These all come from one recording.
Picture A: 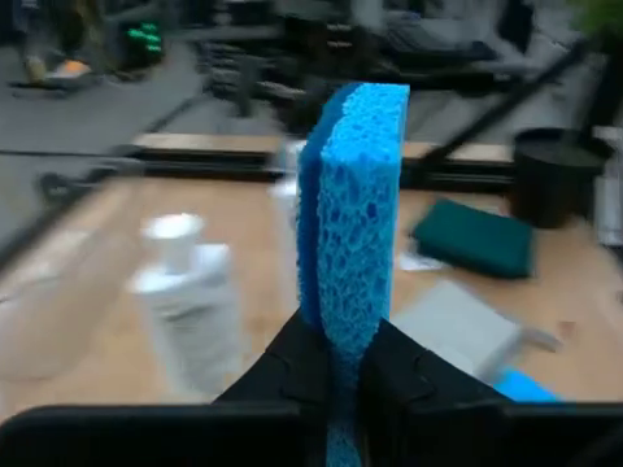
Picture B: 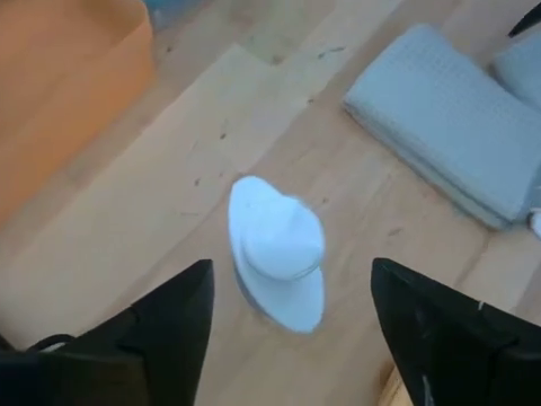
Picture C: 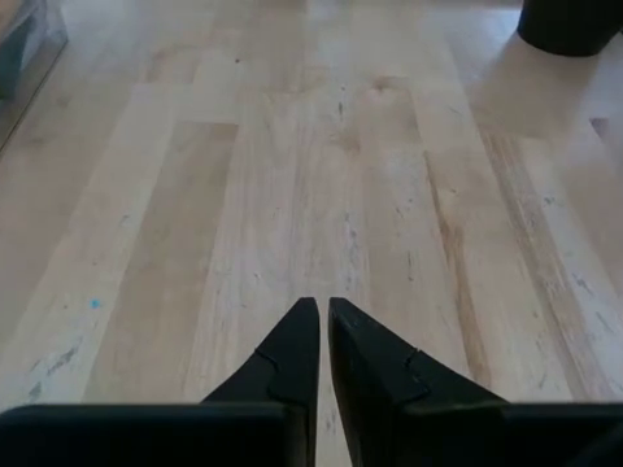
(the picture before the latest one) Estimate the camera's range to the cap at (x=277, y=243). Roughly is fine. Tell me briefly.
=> It's about 12 cm away.
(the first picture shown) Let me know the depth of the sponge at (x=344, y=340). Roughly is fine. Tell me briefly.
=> Around 8 cm.
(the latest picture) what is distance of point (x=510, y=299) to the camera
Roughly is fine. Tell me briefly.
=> The camera is 24 cm from point (x=510, y=299).
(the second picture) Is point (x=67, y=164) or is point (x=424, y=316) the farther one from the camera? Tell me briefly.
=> Looks like point (x=67, y=164).
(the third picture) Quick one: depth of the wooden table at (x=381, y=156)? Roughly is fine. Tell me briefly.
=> Depth: 31 cm.
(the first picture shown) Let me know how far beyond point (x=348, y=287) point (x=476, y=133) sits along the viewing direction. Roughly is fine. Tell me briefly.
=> Roughly 51 cm farther from the camera.
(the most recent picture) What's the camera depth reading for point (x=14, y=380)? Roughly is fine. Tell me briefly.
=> 19 cm, roughly.
